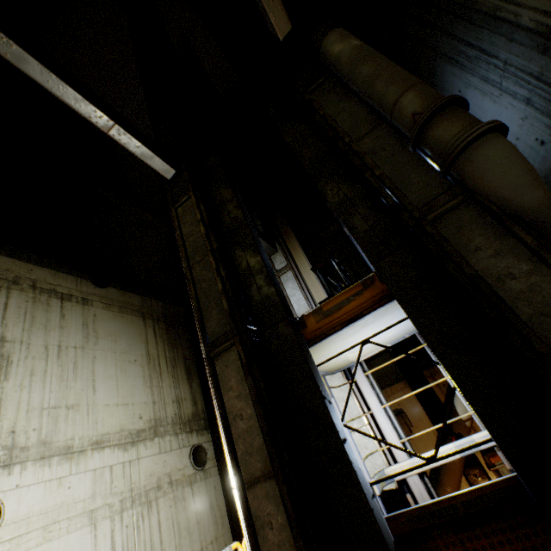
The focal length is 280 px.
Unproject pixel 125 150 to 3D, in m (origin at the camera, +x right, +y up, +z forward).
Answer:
(-9.65, 8.04, 17.69)

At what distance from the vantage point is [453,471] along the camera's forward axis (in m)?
6.65

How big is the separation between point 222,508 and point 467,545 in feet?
31.0

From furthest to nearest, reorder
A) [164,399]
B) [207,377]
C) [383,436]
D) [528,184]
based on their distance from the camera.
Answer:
[207,377] > [164,399] > [383,436] > [528,184]

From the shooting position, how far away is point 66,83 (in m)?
3.91

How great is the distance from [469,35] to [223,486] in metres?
13.5

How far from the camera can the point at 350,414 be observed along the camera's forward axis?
6.29 metres

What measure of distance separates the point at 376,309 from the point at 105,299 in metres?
10.0

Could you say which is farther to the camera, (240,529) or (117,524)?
(240,529)

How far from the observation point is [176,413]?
9.88 metres

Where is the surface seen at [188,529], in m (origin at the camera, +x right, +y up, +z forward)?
(-2.53, -7.42, 8.06)

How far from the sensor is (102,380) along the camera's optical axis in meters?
8.41

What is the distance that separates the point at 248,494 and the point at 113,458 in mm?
6727

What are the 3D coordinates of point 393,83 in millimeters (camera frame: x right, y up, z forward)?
(1396, 2258, 3248)

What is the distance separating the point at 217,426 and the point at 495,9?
12.8 meters

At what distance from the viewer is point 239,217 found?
4746 mm

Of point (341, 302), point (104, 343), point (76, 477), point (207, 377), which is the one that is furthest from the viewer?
point (207, 377)

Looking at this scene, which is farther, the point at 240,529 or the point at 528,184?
the point at 240,529

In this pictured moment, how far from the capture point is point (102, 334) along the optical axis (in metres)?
9.22

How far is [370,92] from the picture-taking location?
353 centimetres

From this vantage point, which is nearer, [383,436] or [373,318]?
[373,318]

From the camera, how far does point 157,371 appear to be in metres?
10.2

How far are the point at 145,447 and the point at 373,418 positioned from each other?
22.4 feet
